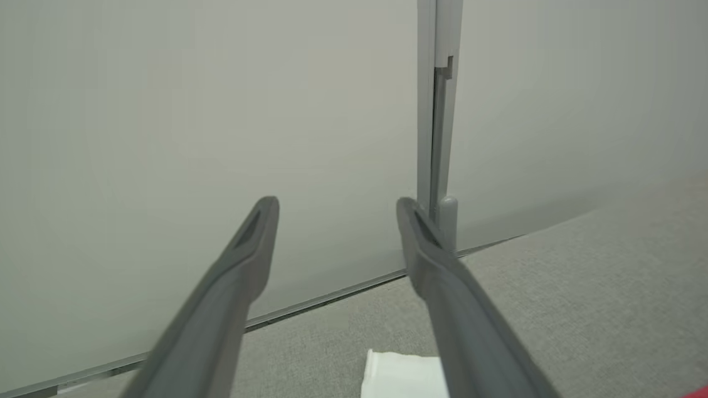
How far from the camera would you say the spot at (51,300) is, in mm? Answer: 458 mm
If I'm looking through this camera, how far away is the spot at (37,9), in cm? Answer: 29.9 cm
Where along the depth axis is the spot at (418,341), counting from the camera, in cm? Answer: 26.0 cm
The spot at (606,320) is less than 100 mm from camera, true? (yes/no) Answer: No
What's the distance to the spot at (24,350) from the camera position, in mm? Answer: 470 mm
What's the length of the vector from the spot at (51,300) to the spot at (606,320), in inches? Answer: 28.1 in
